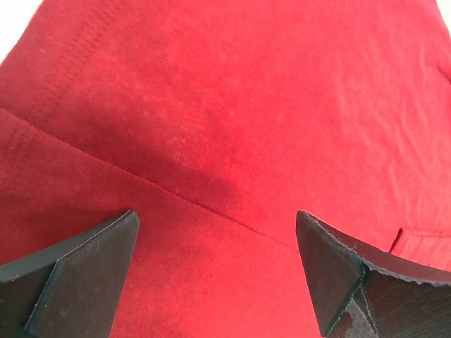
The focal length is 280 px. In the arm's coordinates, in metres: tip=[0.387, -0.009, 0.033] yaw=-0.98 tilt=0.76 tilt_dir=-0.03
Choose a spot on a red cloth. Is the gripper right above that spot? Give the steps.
Red cloth: at (213, 117)
Spot straight below the gripper: (201, 205)
Gap right in the picture ≈ 0.009 m
Gap up in the picture ≈ 0.052 m
Picture right, in the arm's axes = (cos(yaw), sin(yaw)) = (cos(-0.98), sin(-0.98)) = (0.557, -0.830)
Picture up, in the arm's axes = (-sin(yaw), cos(yaw)) = (0.830, 0.557)
Move = gap right × picture right + gap up × picture up = 0.009 × (0.557, -0.830) + 0.052 × (0.830, 0.557) = (0.048, 0.021) m
Target = tip + move = (0.387, -0.009) + (0.048, 0.021) = (0.435, 0.012) m
Length of the move = √(0.048² + 0.021²) = 0.052 m
Lined up (within 0.02 m)? 0.052 ≥ 0.02, so no
